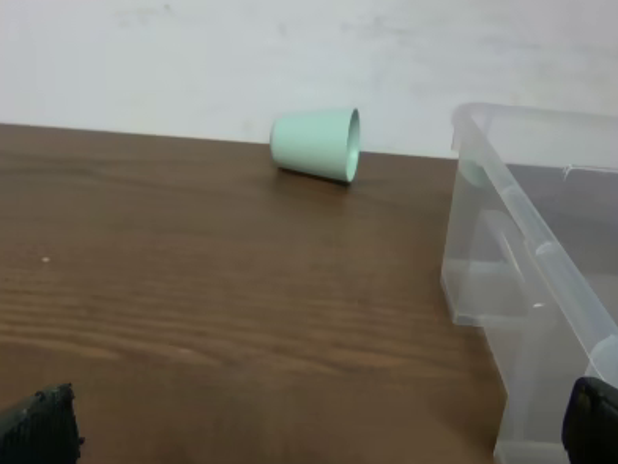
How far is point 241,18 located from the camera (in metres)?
0.529

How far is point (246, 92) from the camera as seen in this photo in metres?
0.571

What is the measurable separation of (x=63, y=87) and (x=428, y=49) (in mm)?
405

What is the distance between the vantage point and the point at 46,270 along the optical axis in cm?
38.1

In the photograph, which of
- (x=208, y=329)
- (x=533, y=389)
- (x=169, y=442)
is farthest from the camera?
(x=208, y=329)

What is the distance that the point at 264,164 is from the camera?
1.830ft

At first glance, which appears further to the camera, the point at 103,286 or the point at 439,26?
the point at 439,26

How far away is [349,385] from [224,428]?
0.259 feet

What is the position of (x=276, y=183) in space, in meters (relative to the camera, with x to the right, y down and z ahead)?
(-0.033, -0.049, 0.524)

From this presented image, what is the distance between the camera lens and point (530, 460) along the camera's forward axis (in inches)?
9.86

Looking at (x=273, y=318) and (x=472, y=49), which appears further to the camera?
(x=472, y=49)

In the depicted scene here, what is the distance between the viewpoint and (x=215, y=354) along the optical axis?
32.5 centimetres

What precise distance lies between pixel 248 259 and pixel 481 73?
13.19 inches

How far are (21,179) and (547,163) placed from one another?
46.8 cm

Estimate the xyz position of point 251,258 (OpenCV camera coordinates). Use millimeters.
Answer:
(-47, 21, 415)

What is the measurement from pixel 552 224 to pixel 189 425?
301 mm

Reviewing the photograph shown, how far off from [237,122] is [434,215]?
250 mm

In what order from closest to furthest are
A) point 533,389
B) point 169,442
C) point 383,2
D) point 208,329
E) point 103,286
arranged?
point 533,389 < point 169,442 < point 208,329 < point 103,286 < point 383,2

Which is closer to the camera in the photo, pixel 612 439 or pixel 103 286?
pixel 612 439

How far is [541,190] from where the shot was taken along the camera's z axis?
38.1cm

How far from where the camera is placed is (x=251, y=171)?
0.545 m

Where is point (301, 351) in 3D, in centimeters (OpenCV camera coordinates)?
(-0.5, 7.7, 33.4)

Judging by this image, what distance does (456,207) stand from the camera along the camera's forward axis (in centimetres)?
36.9
